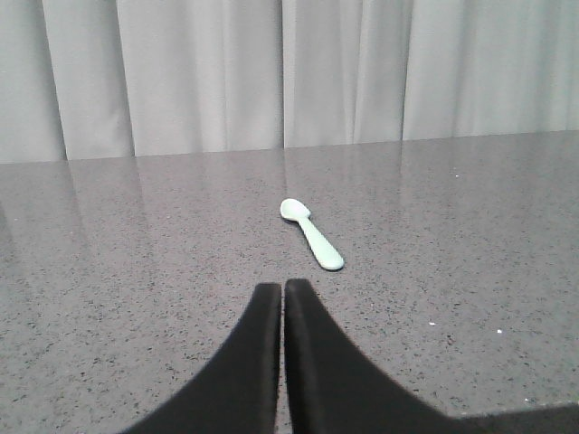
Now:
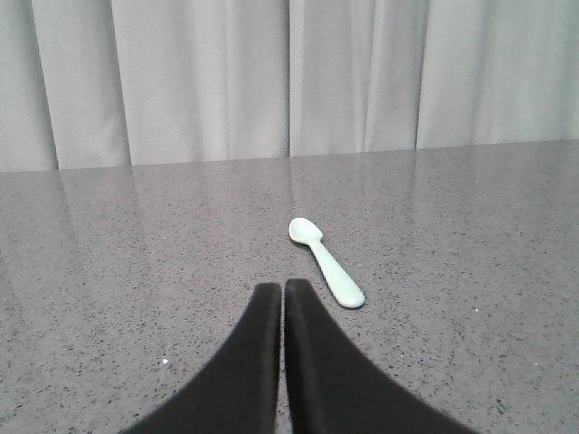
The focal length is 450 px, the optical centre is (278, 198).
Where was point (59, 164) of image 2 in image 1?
[67, 155]
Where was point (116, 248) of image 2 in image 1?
[125, 225]
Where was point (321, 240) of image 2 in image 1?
[309, 218]
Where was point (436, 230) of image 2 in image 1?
[412, 209]
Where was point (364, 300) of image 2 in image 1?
[343, 264]
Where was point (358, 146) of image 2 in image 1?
[347, 138]
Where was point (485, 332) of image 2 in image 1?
[444, 287]
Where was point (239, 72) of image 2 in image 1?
[236, 69]
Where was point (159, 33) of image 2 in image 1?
[161, 32]
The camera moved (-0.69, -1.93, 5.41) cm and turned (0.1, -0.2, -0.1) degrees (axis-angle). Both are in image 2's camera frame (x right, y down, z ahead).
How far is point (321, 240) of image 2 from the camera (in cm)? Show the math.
Same point in image 1: (309, 218)
Lens distortion: small
Corrected for the turn = (309, 218) rotated by (-0.1, 0.2, 0.1) degrees = (311, 219)
Parallax in y = 219 - 240 = -21 px
Pixels from centre = 219 - 198 = 21 px
Depth = (focal length * move down - pixels from centre * move ahead) / parallax = (450 * (-1.93) - 21 * 5.41) / (-21) = (-868.5 - 113.61) / (-21) = -982.11 / (-21) = 46.8 cm
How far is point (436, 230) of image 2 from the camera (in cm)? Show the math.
Same point in image 1: (412, 209)
Lens distortion: small
Corrected for the turn = (412, 209) rotated by (-0.1, 0.2, 0.1) degrees = (414, 210)
Parallax in x = 414 - 436 = -22 px
Pixels from centre = 414 - 278 = 136 px
Depth = (focal length * move right - pixels from centre * move ahead) / parallax = (450 * (-0.69) - 136 * 5.41) / (-22) = (-310.5 - 735.76) / (-22) = -1046.26 / (-22) = 47.6 cm
